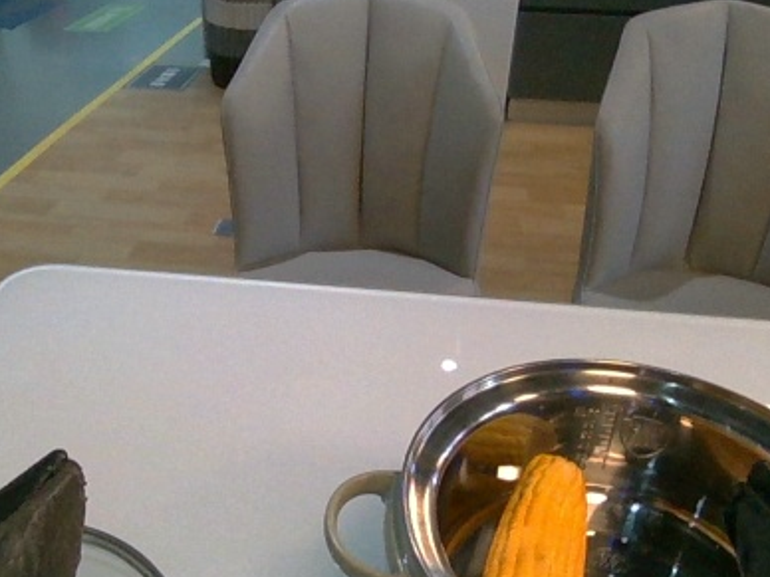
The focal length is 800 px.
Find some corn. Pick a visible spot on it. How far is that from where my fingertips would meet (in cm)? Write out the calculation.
Where the fingertips would meet: at (400, 481), depth ~ 10.2 cm
Corn: at (534, 572), depth ~ 38.6 cm
Forward = object depth - fingertip depth = 38.6 - 10.2 = 28.4 cm
Right of the fingertips ~ 9.1 cm
Down from the fingertips ~ 10.4 cm
Straight-line distance = sqrt(forward**2 + right**2 + down**2) = sqrt(28.4**2 + 9.1**2 + 10.4**2) = 31.6 cm
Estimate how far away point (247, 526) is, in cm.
55.9
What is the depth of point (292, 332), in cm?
77.8
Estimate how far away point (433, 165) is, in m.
1.43
